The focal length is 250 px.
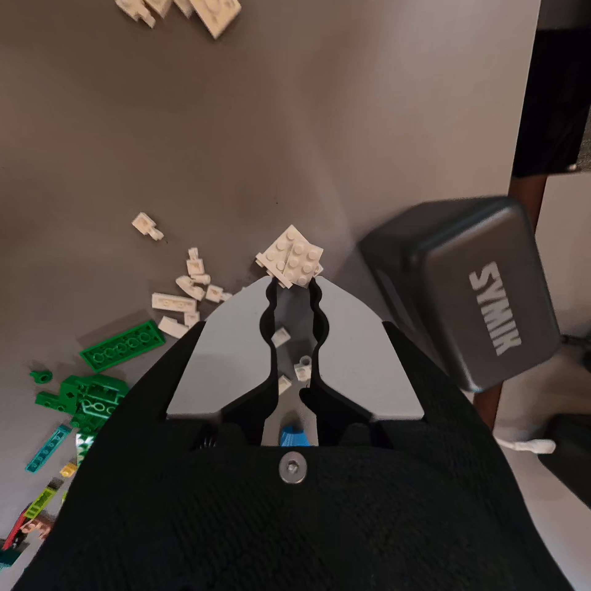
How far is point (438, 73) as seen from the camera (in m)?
0.120

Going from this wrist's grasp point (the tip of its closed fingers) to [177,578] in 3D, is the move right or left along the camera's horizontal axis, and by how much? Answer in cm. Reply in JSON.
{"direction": "left", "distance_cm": 1.7}

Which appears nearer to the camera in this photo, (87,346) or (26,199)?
(26,199)

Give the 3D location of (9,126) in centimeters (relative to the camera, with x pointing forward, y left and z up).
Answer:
(11.7, 13.5, 8.0)

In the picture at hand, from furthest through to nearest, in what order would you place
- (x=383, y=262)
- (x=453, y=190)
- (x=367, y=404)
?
1. (x=453, y=190)
2. (x=383, y=262)
3. (x=367, y=404)

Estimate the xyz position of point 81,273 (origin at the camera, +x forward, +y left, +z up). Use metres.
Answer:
(0.140, 0.121, 0.013)

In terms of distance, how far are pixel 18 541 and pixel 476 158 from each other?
417 mm

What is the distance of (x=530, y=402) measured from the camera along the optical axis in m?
0.187

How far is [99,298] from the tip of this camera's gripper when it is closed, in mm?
114

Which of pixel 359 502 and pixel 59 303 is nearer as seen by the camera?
pixel 359 502

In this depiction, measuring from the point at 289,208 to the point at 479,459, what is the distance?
4.89 inches

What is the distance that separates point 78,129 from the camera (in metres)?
0.119

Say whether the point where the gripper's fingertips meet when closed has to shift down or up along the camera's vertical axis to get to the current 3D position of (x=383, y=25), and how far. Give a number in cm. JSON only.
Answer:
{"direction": "up", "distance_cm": 11.5}

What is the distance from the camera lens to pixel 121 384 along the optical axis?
0.159 metres

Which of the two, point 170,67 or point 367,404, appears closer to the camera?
point 367,404

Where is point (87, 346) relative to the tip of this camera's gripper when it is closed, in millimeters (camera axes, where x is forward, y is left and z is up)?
(9, 128, -40)

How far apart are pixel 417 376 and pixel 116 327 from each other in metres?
0.164

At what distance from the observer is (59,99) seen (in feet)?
0.377

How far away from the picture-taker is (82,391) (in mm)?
154

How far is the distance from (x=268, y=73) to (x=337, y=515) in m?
0.161

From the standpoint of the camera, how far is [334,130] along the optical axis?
0.410ft

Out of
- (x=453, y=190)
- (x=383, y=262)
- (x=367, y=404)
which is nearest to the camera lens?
(x=367, y=404)

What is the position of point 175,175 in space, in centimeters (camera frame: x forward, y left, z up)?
(12.7, 6.1, 6.2)

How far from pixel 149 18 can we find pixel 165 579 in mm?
179

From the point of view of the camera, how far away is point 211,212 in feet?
0.439

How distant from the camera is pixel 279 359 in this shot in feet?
0.539
